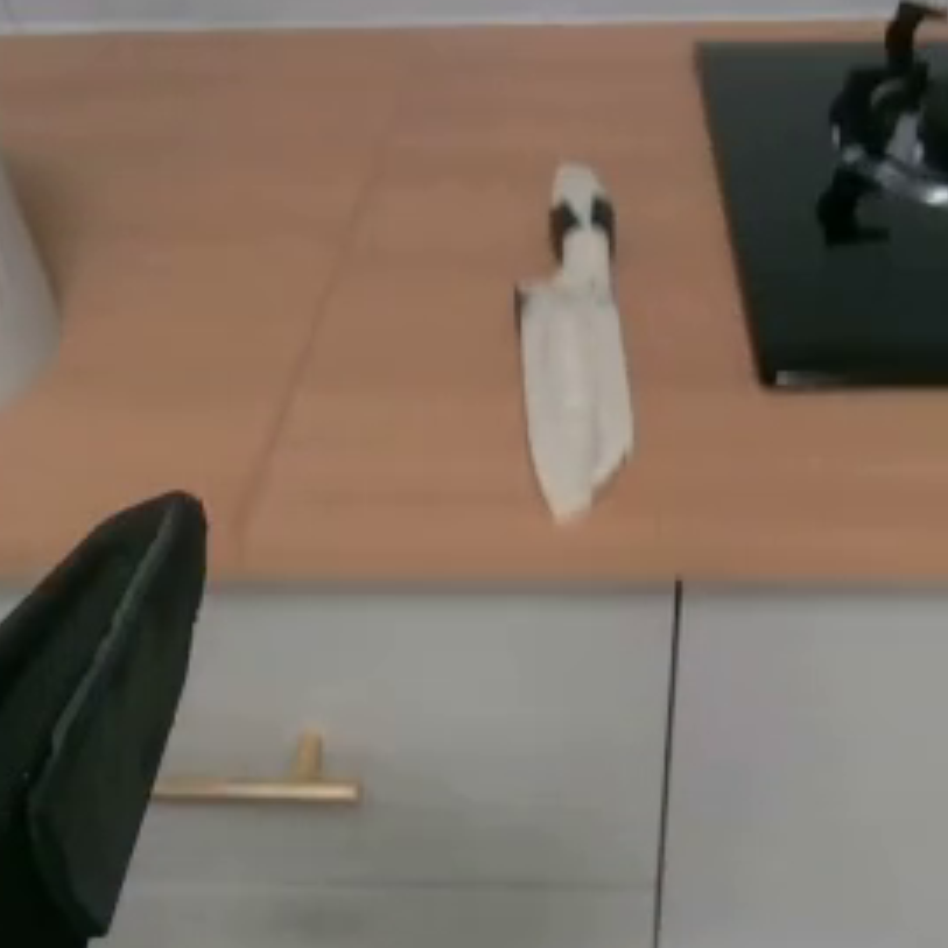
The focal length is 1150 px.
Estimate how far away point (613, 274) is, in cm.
50.2
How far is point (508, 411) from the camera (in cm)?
43.1
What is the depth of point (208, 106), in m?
0.67
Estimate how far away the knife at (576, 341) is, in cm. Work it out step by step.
Real size ≈ 4.1 cm
Endpoints: (518, 347), (619, 337)
Size in the image = √((619 - 518)² + (347 - 337)²) = 101 px
Distance from the camera = focal length × real size / size in the image = 1150 × 4.1 / 101 = 46.7 cm
